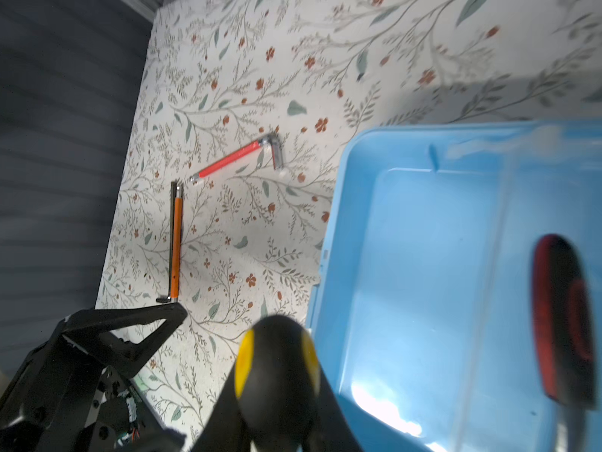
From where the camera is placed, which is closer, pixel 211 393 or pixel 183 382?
pixel 211 393

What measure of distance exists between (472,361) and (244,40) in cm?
45.2

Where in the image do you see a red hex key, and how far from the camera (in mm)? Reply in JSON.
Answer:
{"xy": [231, 160], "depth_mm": 360}

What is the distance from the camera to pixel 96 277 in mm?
605

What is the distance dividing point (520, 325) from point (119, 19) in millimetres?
829

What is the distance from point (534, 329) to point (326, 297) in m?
0.12

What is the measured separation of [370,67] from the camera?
0.884 ft

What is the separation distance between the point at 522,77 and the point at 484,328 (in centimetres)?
18.1

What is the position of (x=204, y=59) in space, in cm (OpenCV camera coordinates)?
(-17.2, -27.5, 42.5)

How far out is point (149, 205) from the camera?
1.575 ft

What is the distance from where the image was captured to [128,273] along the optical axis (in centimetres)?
50.3

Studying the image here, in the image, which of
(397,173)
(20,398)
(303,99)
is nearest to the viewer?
(20,398)

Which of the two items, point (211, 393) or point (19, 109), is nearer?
point (211, 393)

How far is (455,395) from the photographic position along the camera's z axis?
0.691ft

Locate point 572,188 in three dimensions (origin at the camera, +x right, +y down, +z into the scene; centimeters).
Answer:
(18.0, -2.4, 18.7)

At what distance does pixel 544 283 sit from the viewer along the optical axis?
12.4cm

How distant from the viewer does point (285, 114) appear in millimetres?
323

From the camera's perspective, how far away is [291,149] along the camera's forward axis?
31.3 cm
